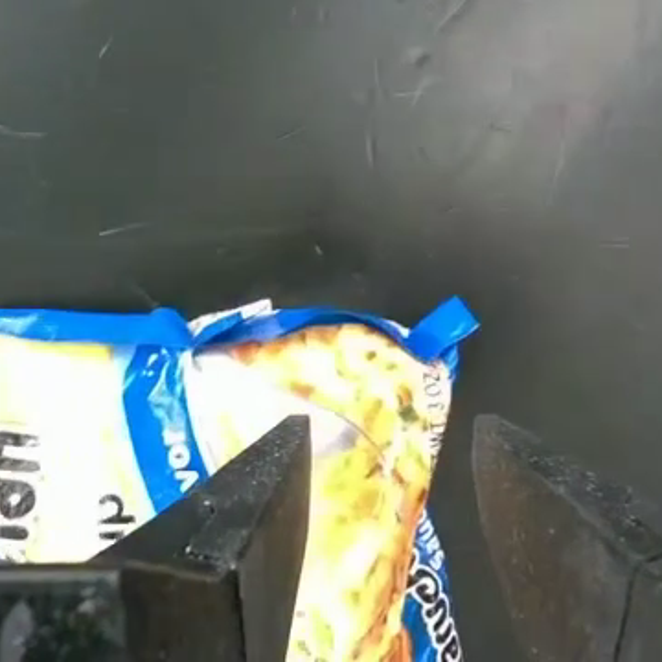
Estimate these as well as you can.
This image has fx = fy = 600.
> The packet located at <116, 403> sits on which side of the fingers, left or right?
left
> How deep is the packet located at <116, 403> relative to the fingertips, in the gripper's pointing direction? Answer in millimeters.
10
